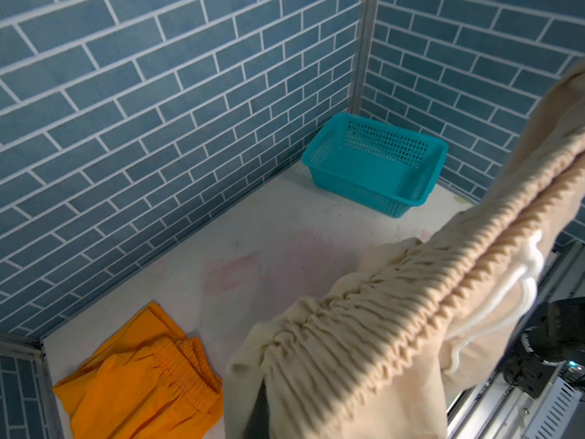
> Which is closer to where the photo was taken from, the surface at [157, 364] or the surface at [391, 78]?
surface at [157, 364]
> Which lies at the greater depth: the surface at [375, 93] or the surface at [302, 247]?
surface at [375, 93]
> How much distance lies between the surface at [280, 98] and the surface at [514, 21], point to point, in m?
0.519
